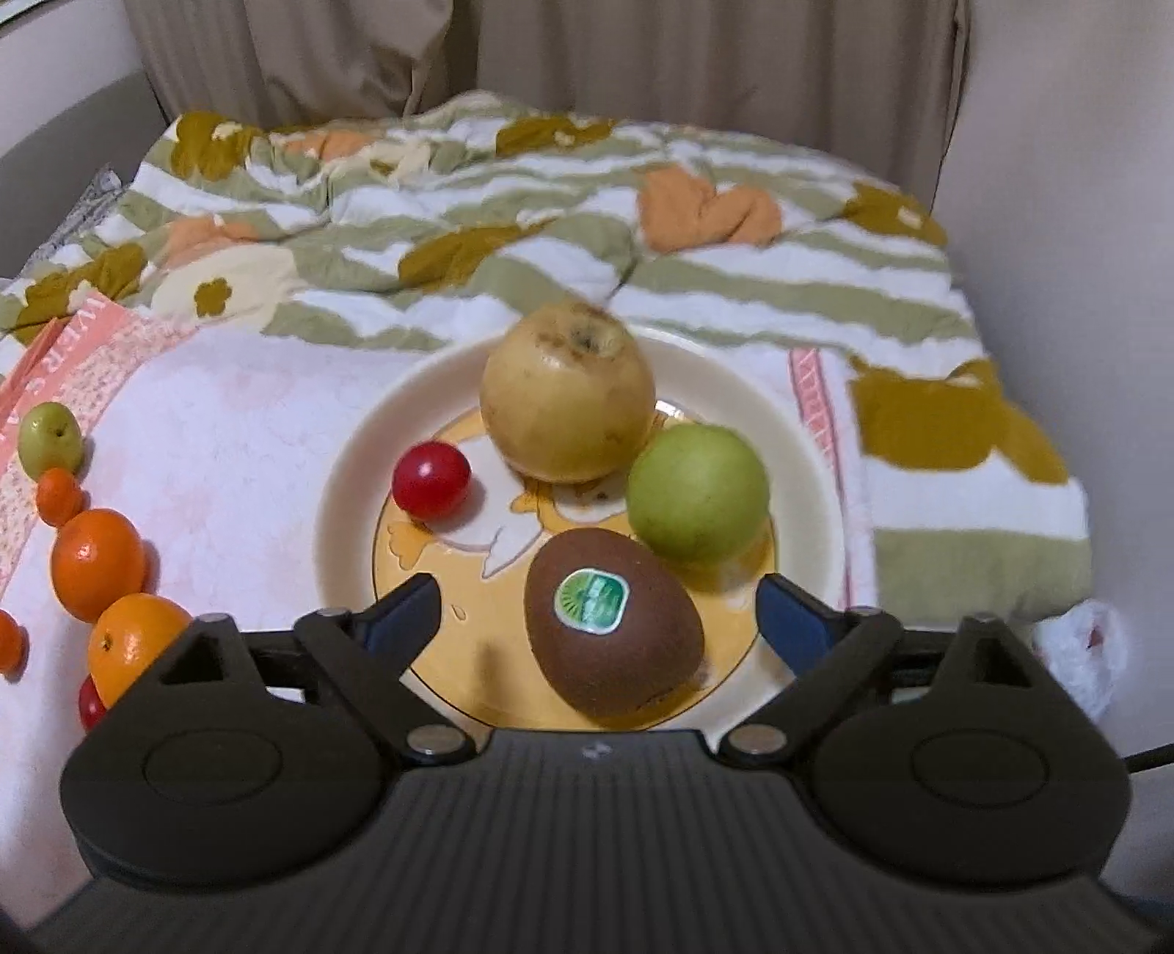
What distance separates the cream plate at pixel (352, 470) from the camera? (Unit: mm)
I'd say 210 millimeters.
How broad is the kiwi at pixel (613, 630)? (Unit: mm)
Somewhere near 49 millimeters.
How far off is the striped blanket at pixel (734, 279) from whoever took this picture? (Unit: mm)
Depth: 656 millimeters.
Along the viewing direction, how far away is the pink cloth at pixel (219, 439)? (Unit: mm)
That's 255 millimeters.
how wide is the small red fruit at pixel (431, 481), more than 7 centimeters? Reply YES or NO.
NO.
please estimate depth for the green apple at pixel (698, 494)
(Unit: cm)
17.6 centimeters.
